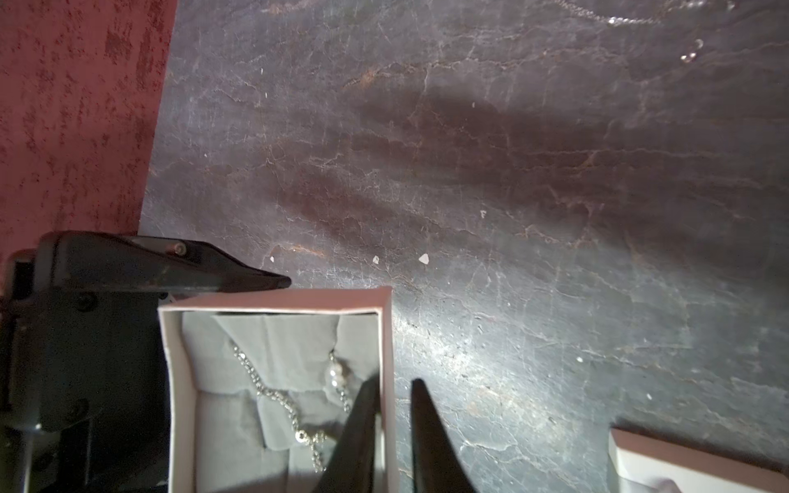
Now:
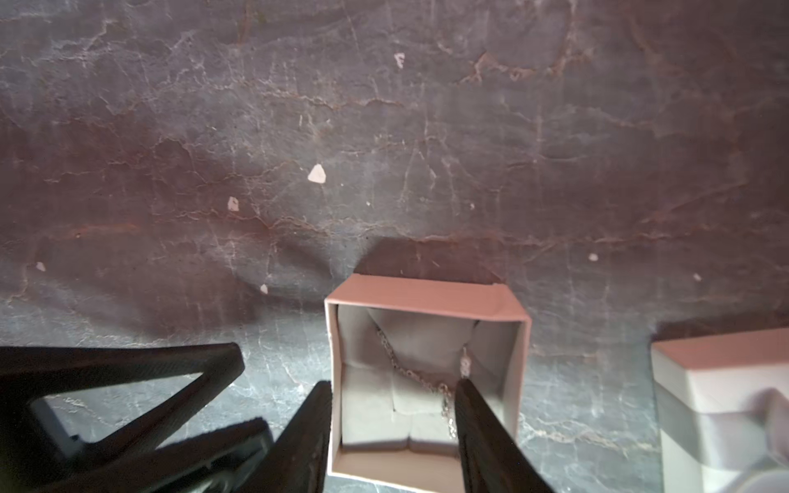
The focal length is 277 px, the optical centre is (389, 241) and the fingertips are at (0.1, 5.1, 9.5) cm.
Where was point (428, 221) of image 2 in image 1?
[481, 304]
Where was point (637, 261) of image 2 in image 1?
[608, 372]
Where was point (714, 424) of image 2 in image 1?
[628, 487]
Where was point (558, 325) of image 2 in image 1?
[549, 394]
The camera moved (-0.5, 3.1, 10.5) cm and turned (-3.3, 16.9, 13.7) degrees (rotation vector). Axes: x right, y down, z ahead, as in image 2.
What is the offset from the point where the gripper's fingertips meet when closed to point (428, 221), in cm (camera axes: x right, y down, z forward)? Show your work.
Match in image 1: (481, 304)
Lens distortion: small, but non-square pixels can throw off triangulation
Depth ≈ 12.6 cm
Right of the camera = (x − centre x) × depth ÷ focal length = (428 − 389) × 12.6 ÷ 277 = 1.8 cm
Down from the camera = (y − centre y) × depth ÷ focal length = (221 − 241) × 12.6 ÷ 277 = -0.9 cm
From the fingertips = (right, down, depth) − fingertips = (1.8, -0.9, 12.6) − (0.1, 5.1, 9.5) = (1.7, -6.0, 3.1) cm
Between the fingers? no
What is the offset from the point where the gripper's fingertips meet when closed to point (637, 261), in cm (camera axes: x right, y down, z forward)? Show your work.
Match in image 1: (608, 372)
Lens distortion: small
Without the rotation = (608, 372) rotated by (3.3, -16.9, -13.7) degrees = (513, 297)
Shift in x = 513 − 637 = -124 px
Pixels from centre = 513 − 389 = 124 px
Depth = (focal length × move right − pixels from centre × move ahead) ÷ shift = (277 × (-0.5) − 124 × 10.5) ÷ (-124) = (-138.5 − 1302) ÷ (-124) = -1440.5 ÷ (-124) = 11.6 cm
Right of the camera = (x − centre x) × depth ÷ focal length = (637 − 389) × 11.6 ÷ 277 = 10.4 cm
Down from the camera = (y − centre y) × depth ÷ focal length = (261 − 241) × 11.6 ÷ 277 = 0.8 cm
From the fingertips = (right, down, depth) − fingertips = (10.4, 0.8, 11.6) − (0.1, 5.1, 9.5) = (10.3, -4.3, 2.1) cm
Between the fingers? no
